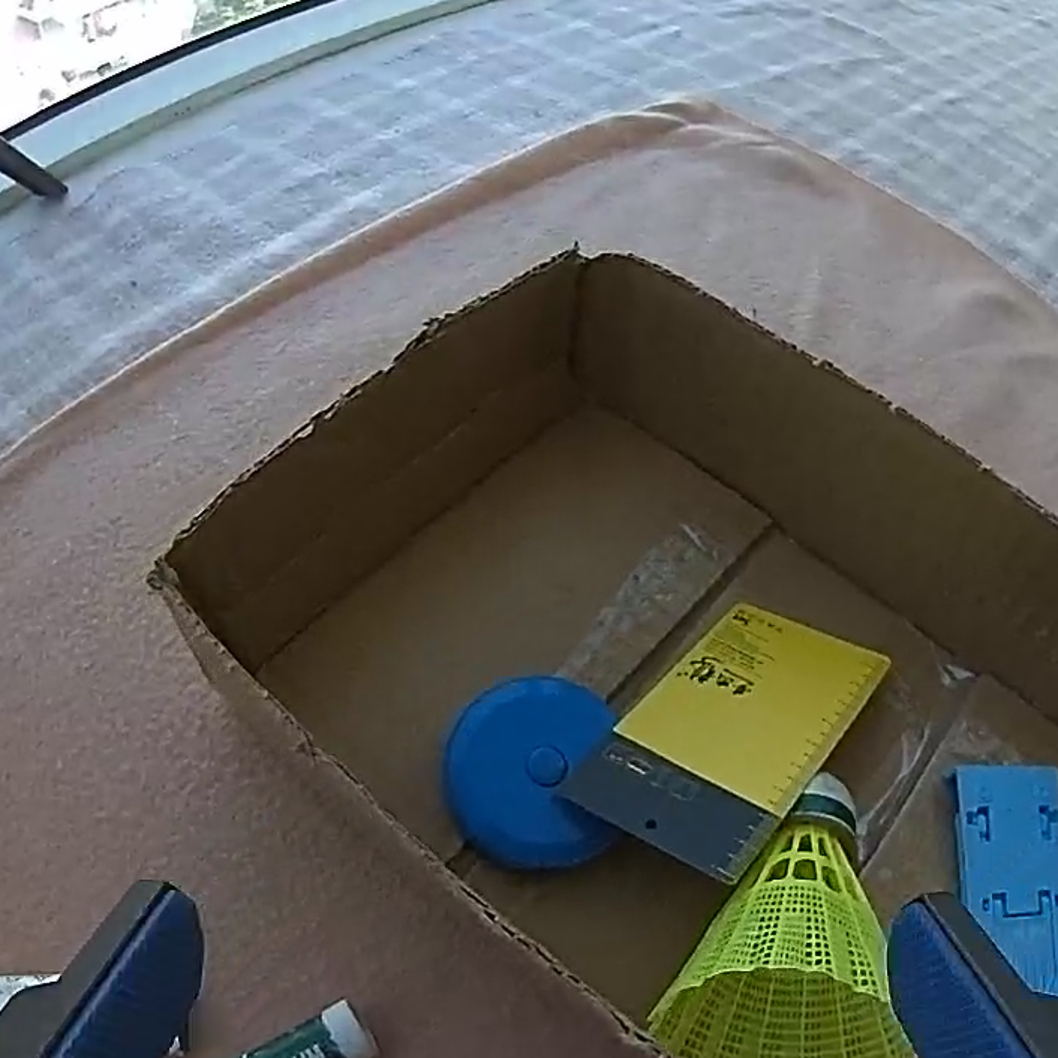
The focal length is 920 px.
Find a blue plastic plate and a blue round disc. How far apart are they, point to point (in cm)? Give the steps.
Blue plastic plate: pixel (1022, 854), depth ≈ 22.6 cm
Blue round disc: pixel (520, 772), depth ≈ 22.5 cm
Offset across the image ≈ 14.1 cm
Depth offset = 22.6 − 22.5 = 0.1 cm
Total distance = √(offset across the image² + depth offset²) = √(14.1² + 0.1²) = 14.1 cm
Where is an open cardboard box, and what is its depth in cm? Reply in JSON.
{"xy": [378, 510], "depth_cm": 26.1}
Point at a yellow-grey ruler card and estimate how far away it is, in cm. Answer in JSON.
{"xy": [745, 720], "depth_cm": 23.7}
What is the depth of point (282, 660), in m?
0.255
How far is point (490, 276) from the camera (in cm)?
35.3
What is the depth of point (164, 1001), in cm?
9.7
